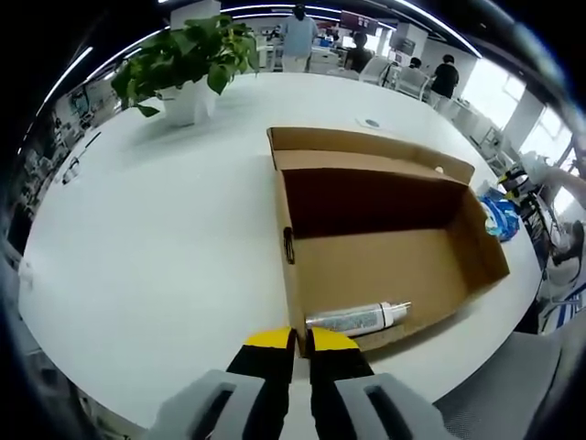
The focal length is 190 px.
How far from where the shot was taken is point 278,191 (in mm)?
159

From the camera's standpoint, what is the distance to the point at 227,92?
19.39 inches

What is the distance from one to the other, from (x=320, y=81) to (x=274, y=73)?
0.23m

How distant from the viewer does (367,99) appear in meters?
0.56

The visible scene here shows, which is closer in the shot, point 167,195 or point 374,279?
point 374,279

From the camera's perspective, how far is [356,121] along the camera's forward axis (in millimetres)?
425

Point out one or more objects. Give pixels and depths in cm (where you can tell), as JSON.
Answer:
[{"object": "table", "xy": [164, 247], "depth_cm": 21.1}, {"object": "shoe box", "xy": [380, 243], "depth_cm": 24.4}, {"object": "tube", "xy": [360, 317], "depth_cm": 16.6}, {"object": "potted plant", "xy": [187, 69]}]

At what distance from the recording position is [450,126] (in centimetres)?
63.7

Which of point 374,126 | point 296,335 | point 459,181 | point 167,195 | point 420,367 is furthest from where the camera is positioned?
point 374,126

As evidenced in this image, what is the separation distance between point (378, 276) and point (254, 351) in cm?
18.3

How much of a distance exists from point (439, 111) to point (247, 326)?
3.94 metres

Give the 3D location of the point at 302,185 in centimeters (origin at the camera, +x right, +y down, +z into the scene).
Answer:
(0.0, -5.1, 18.1)

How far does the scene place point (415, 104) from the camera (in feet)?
2.27

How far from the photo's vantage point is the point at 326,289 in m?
0.21

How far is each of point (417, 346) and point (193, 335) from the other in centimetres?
26.2

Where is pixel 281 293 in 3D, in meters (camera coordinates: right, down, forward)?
(-0.022, 0.060, 0.203)

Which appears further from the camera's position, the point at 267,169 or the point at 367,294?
the point at 267,169

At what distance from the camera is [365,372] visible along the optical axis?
0.06 m
